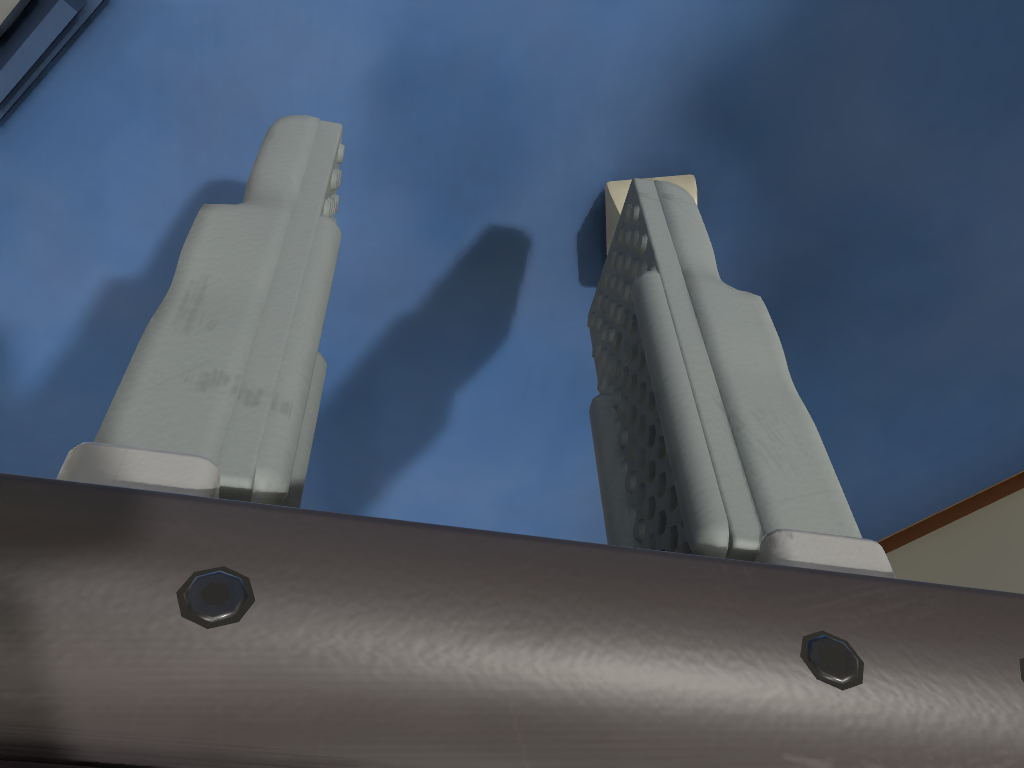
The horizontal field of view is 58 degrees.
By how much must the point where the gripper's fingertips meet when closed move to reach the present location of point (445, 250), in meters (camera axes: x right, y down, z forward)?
(-0.008, -0.003, 0.044)

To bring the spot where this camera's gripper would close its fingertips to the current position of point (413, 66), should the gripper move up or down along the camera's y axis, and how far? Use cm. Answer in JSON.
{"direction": "up", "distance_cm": 3.3}

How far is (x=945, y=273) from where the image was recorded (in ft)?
0.661

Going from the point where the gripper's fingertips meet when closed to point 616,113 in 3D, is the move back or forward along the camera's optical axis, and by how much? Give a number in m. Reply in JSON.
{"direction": "forward", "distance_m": 0.026}

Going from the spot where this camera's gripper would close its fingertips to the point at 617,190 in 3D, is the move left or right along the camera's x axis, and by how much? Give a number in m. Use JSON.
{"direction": "right", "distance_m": 0.027}

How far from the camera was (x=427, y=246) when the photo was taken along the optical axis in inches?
7.67

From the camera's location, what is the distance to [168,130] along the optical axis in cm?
17.8

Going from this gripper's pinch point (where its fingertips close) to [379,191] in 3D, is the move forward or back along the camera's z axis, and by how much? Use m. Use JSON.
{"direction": "forward", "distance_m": 0.035}

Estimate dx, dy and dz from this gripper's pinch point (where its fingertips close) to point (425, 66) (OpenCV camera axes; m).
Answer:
(-0.010, -0.033, 0.019)

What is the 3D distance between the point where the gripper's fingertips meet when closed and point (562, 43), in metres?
0.043

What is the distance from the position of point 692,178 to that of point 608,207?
1.7 centimetres

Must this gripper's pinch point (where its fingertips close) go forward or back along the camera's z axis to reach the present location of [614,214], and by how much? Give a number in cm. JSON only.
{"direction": "forward", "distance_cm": 3.0}

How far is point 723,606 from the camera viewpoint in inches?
2.71

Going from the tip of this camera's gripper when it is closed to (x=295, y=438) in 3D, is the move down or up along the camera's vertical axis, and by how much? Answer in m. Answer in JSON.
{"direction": "down", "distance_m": 0.031}

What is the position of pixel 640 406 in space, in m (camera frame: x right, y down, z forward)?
(0.017, 0.003, 0.125)

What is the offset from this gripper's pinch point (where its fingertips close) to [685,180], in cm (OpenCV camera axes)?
(4.0, -1.5, 3.3)

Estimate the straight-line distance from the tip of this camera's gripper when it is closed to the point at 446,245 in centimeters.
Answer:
4.4

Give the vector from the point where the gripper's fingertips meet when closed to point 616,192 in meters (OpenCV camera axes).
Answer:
(0.027, -0.012, 0.032)
